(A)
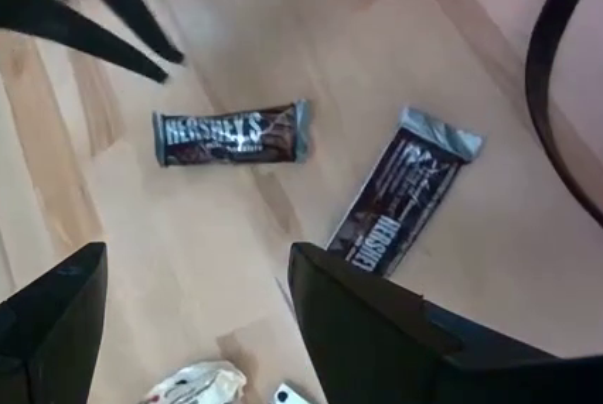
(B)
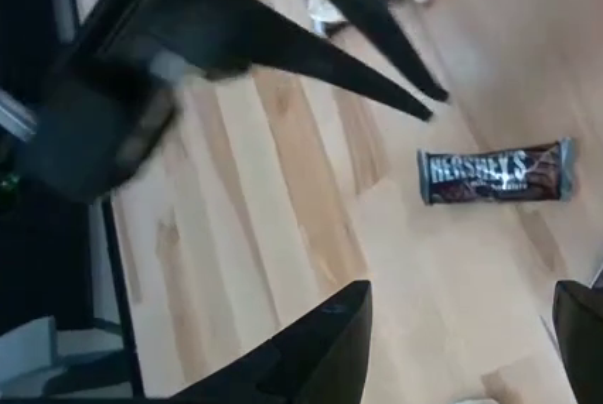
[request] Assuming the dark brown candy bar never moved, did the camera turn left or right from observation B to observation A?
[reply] right
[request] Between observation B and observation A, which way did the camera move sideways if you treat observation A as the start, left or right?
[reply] left
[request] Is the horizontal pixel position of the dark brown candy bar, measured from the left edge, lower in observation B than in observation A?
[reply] no
